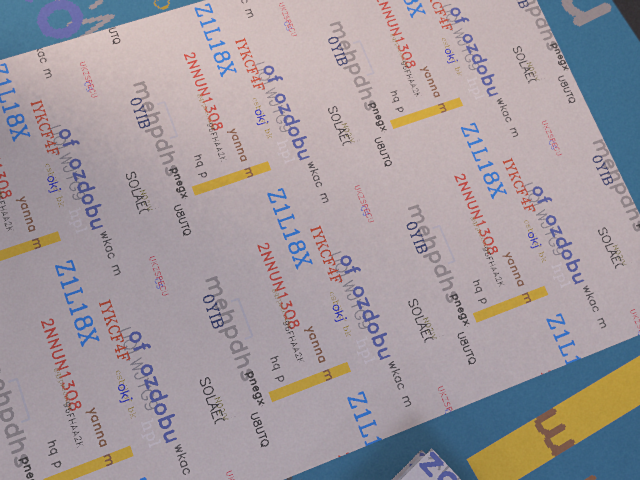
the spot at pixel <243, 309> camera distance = 14.7 in
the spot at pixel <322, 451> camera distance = 14.2 in
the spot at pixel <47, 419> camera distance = 13.9 in
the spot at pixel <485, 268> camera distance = 15.3 in
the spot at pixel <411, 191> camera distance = 15.5 in
